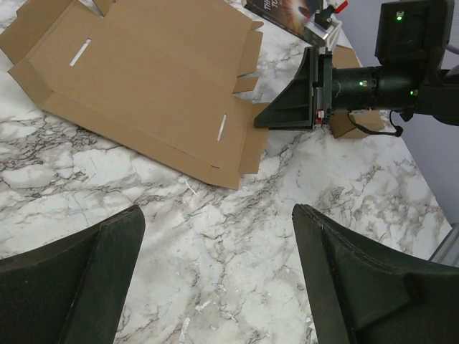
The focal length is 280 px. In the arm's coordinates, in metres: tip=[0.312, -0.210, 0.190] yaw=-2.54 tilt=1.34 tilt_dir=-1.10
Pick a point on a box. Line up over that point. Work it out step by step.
Box: at (147, 73)
Where the gripper would land: (141, 256)
Gap right in the picture ~ -0.024 m (measured in the arm's xy plane; from this camera angle, the point appears right of the landing spot)
Gap up in the picture ~ 0.230 m
Picture right, in the arm's axes = (cos(yaw), sin(yaw)) = (cos(-2.54), sin(-2.54)) = (-0.824, -0.566)
Picture up, in the arm's axes = (-sin(yaw), cos(yaw)) = (0.566, -0.824)
Move = gap right * picture right + gap up * picture up = -0.024 * (-0.824, -0.566) + 0.230 * (0.566, -0.824) = (0.150, -0.176) m
Target = tip + move = (0.312, -0.210) + (0.150, -0.176) = (0.462, -0.386) m
Distance to move = sqrt(0.150**2 + (-0.176)**2) = 0.231 m
Lined up before the move (within 0.02 m)? 0.231 >= 0.02, so no
